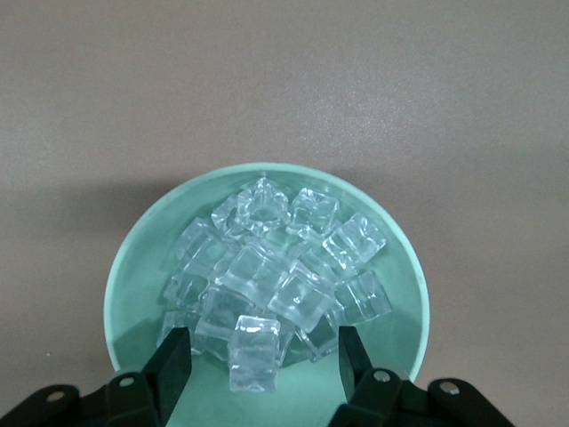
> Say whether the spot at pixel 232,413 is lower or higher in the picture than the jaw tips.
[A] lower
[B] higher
A
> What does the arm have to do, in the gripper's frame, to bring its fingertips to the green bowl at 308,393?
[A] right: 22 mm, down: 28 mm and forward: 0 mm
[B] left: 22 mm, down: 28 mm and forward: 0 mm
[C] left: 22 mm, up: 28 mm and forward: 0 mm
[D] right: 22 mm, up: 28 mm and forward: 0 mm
A
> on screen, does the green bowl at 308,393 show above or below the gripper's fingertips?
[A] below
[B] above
A
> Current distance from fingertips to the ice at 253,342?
5 mm
